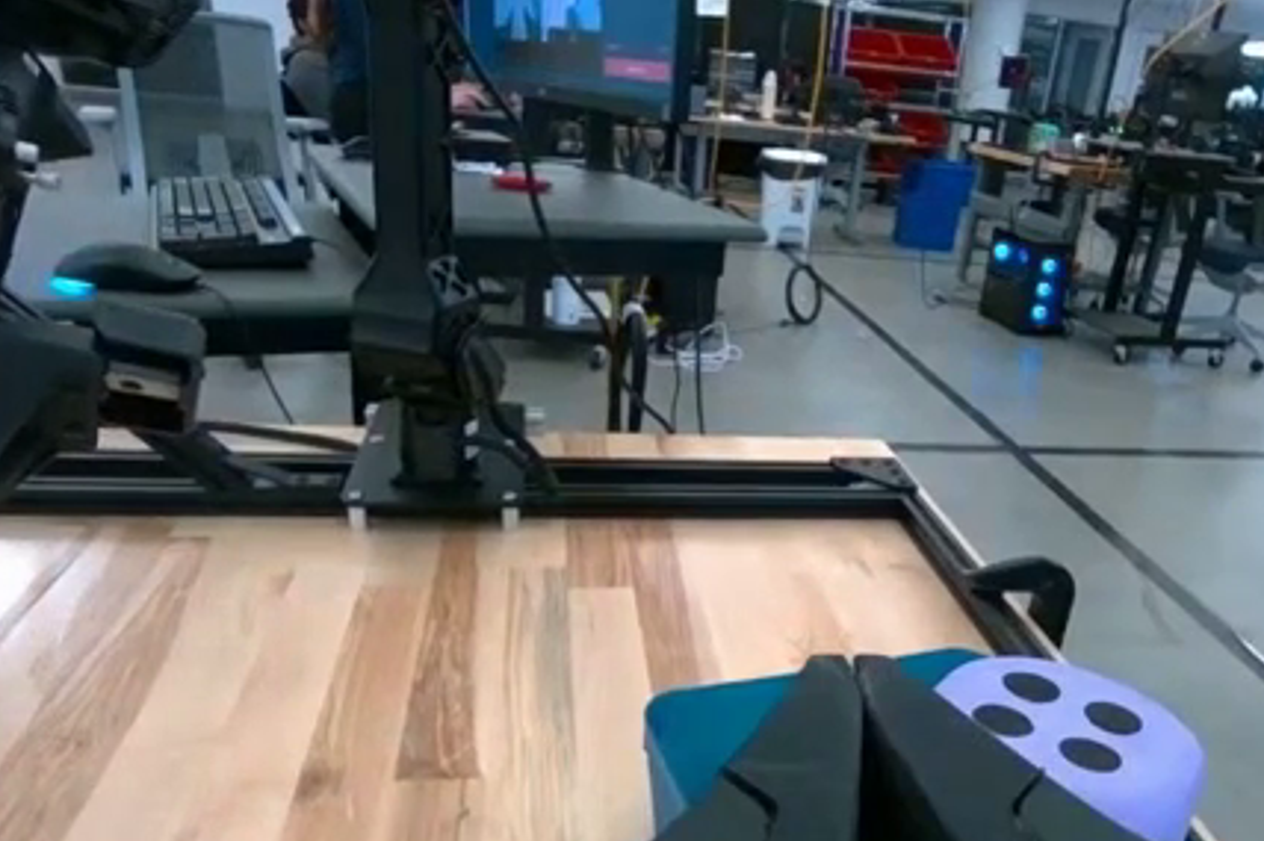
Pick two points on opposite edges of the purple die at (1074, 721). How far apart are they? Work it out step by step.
Physical span ≈ 7.5 cm
Edges: (984, 661), (1195, 802)
Span in the image = √((1195 − 984)² + (802 − 661)²) = 254 px
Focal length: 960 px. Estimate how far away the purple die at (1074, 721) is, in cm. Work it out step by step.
Depth = focal length × physical span / span in the image = 960 × 7.5 / 254 = 28.3 cm
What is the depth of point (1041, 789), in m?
0.072
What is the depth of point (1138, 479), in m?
3.279
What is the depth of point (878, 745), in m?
0.084
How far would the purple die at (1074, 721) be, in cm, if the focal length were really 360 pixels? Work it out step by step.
Depth = focal length × physical span / span in the image = 360 × 7.5 / 254 = 10.6 cm
